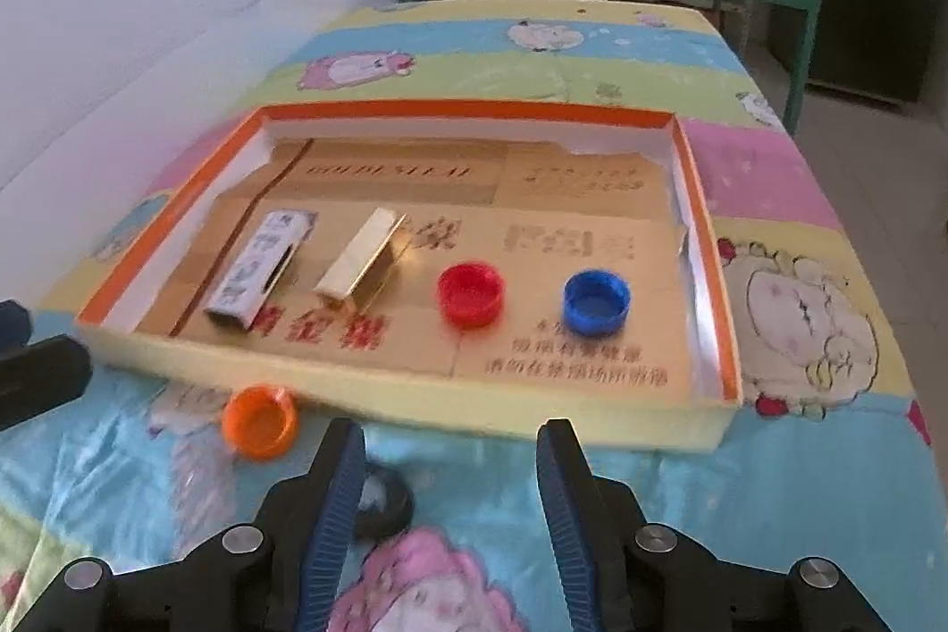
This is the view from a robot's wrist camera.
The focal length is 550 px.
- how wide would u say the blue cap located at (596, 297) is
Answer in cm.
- Looks like 3.0 centimetres.
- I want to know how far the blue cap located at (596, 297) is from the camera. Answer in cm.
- Roughly 24.9 centimetres.
